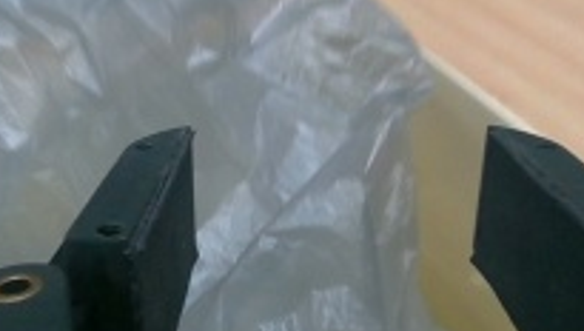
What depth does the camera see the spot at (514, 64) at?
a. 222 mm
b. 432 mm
b
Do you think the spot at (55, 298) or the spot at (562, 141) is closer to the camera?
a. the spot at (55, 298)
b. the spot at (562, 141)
a
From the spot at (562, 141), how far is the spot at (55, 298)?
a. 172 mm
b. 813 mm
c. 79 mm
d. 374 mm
d
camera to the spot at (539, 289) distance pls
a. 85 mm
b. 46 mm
a
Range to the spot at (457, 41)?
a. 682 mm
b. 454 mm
b
